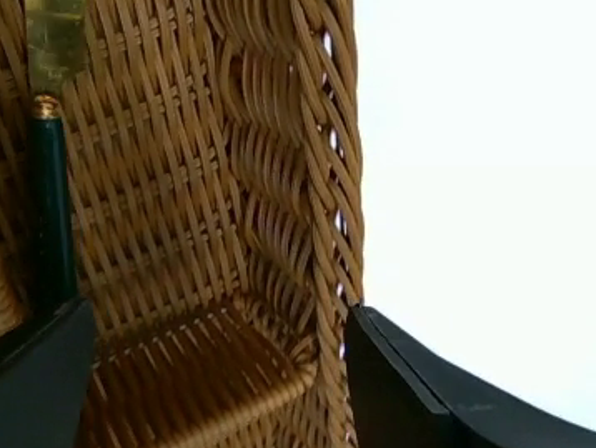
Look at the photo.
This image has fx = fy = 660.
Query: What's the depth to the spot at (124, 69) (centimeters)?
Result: 19.4cm
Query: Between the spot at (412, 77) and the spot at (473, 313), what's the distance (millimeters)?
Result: 157mm
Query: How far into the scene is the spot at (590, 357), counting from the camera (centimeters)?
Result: 47.3cm
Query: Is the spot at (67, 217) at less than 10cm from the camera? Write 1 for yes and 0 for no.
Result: 0
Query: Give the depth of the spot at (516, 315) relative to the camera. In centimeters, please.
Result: 39.3cm
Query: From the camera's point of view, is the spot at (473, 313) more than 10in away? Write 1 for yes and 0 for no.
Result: 1
